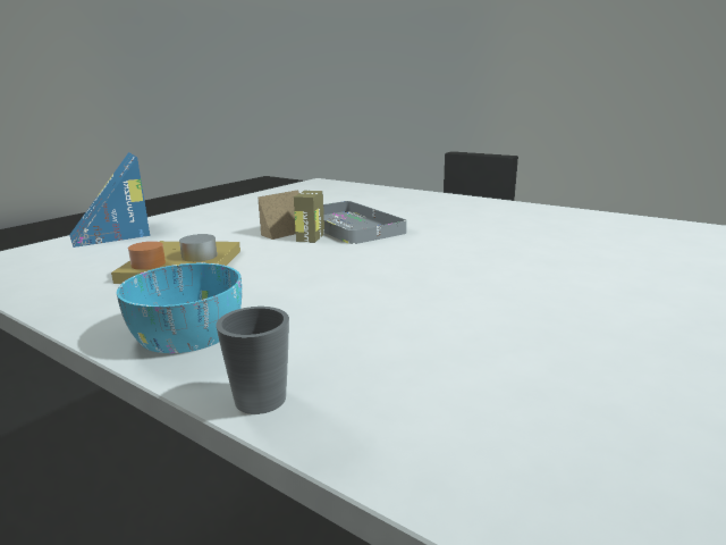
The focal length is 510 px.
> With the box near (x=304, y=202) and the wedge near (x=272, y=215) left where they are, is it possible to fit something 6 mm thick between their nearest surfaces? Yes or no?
yes
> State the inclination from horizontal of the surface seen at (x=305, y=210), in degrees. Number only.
90
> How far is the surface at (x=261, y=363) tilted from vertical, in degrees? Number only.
6
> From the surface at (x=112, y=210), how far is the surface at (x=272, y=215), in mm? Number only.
278
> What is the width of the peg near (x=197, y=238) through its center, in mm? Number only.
52
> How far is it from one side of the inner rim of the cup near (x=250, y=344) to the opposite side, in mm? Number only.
50
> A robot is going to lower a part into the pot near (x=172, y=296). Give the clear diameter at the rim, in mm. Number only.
123
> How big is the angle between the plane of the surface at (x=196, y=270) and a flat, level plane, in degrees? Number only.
88
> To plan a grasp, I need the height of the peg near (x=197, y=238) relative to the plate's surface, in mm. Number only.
28
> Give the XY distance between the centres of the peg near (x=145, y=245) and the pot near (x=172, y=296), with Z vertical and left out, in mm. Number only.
216
